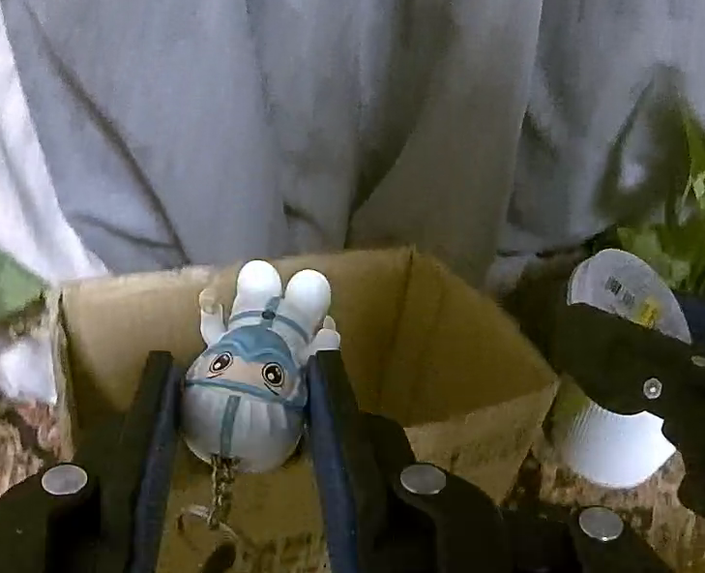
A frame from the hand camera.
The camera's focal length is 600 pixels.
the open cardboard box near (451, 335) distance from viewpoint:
36.5 cm
